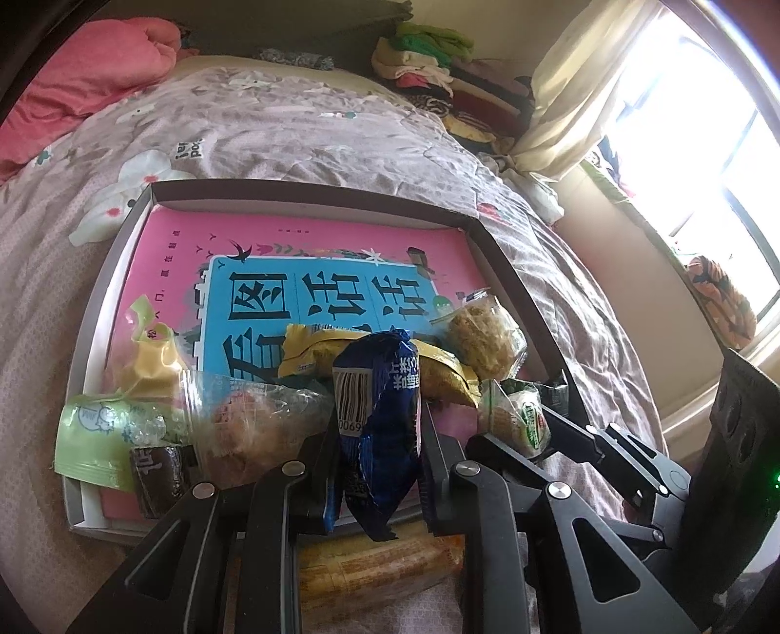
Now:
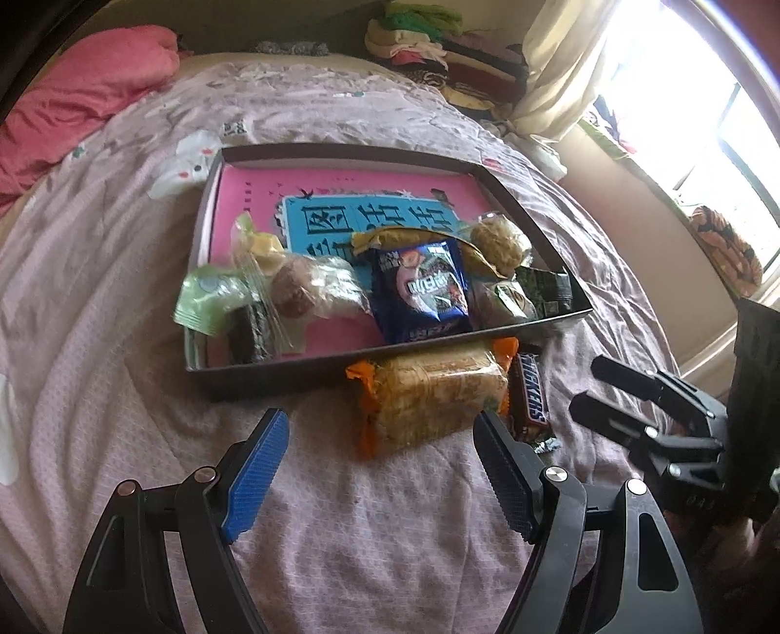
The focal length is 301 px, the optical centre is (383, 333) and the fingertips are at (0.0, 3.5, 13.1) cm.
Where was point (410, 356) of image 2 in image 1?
[328, 547]
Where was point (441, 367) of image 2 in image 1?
[368, 563]
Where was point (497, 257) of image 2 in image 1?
[479, 361]
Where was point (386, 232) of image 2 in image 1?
[324, 345]
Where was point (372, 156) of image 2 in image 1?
[338, 200]
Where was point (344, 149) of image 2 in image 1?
[302, 190]
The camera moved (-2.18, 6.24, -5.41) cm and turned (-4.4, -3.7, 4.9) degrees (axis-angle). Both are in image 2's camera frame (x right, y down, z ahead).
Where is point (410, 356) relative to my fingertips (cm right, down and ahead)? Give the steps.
Match in image 1: (328, 547)
Lens distortion: too large to triangulate
Depth by eye ≈ 15.1 cm
Right of the camera = (x - centre x) × depth / focal length = (410 - 383) × 15.1 / 301 = 1.4 cm
Down from the camera = (y - centre y) × depth / focal length = (356 - 333) × 15.1 / 301 = 1.2 cm
From the fingertips = (right, down, depth) - fingertips = (1.4, 1.2, 15.1) - (0.0, 3.5, 13.1) = (1.4, -2.3, 2.0) cm
If I closed now, would that point be between the fingertips? no
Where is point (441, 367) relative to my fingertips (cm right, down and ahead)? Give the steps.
Match in image 1: (368, 563)
Lens distortion: too large to triangulate
Depth by eye ≈ 14.8 cm
Right of the camera = (x - centre x) × depth / focal length = (441 - 383) × 14.8 / 301 = 2.9 cm
Down from the camera = (y - centre y) × depth / focal length = (367 - 333) × 14.8 / 301 = 1.7 cm
From the fingertips = (right, down, depth) - fingertips = (2.9, 1.7, 14.8) - (0.0, 3.5, 13.1) = (2.9, -1.8, 1.7) cm
If I closed now, would that point be between the fingertips? no
